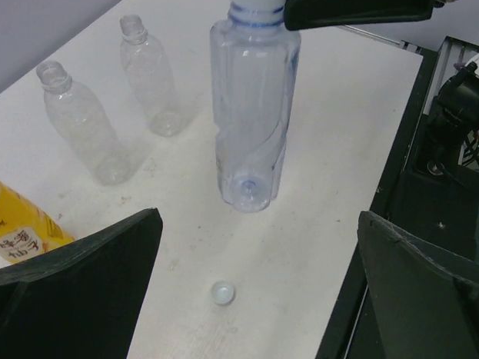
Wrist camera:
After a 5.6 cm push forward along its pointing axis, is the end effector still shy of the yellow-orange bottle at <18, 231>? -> yes
